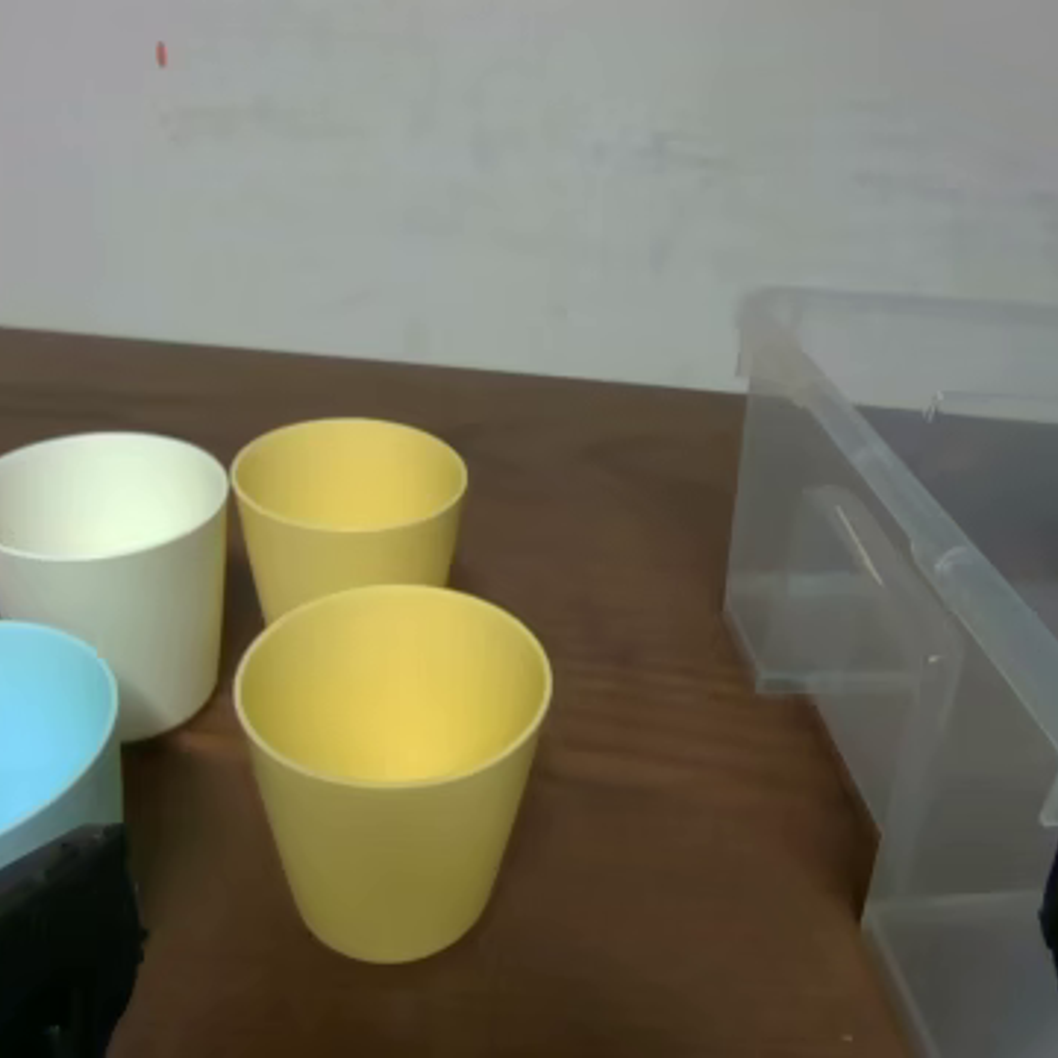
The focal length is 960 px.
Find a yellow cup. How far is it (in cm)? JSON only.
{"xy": [389, 747], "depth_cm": 28.0}
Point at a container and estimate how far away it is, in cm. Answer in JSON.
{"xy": [953, 615], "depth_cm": 22.6}
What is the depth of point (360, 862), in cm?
22.7
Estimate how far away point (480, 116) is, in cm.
52.5
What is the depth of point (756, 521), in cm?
37.5
